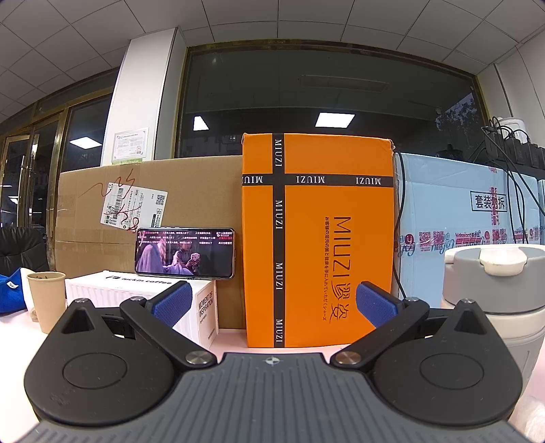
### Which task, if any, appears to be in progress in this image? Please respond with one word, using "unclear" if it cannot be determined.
Unclear

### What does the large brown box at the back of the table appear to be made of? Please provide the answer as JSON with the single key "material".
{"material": "cardboard"}

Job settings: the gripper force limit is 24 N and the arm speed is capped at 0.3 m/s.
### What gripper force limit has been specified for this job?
24 N

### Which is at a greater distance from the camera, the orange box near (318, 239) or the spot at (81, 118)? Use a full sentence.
Between the spot at (81, 118) and the orange box near (318, 239), the one that lies farther from the camera is the spot at (81, 118).

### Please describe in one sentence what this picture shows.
A white table holds several boxes, including a tall orange one with black bands, along with a phone showing a video and a white and grey container, with black gripper parts in the foreground and dark windows behind.

